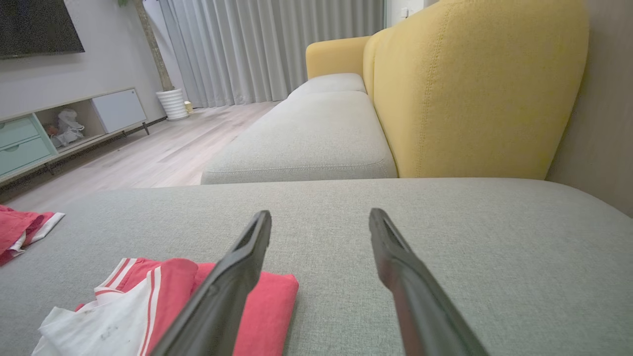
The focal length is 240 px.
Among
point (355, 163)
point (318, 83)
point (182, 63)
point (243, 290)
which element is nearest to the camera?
point (243, 290)

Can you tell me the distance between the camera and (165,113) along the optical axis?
3325 millimetres

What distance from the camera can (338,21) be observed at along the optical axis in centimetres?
316.3

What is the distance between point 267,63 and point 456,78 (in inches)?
143.73

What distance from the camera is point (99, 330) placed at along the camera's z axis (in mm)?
190

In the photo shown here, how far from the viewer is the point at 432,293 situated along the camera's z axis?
0.07 m

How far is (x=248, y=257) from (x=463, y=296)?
228mm

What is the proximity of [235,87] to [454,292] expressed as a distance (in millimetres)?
4190

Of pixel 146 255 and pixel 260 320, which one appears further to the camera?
pixel 146 255

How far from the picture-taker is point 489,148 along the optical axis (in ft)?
1.64

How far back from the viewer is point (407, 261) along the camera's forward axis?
0.265 ft

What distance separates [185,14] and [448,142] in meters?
4.27

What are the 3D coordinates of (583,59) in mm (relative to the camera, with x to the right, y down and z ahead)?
(476, -248, 403)

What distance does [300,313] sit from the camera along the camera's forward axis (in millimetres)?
229

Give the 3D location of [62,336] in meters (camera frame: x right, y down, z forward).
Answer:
(-0.207, 0.112, 0.184)

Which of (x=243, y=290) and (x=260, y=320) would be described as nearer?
(x=243, y=290)

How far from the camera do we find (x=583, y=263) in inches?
9.68

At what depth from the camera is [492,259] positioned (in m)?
0.26

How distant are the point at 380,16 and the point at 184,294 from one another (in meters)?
3.88

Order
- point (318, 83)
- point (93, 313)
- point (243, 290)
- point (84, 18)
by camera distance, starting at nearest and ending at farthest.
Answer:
point (243, 290), point (93, 313), point (318, 83), point (84, 18)

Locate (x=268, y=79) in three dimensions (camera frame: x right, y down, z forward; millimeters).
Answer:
(-729, -1777, 3624)

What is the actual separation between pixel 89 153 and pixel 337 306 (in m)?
3.10

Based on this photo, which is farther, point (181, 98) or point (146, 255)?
point (181, 98)
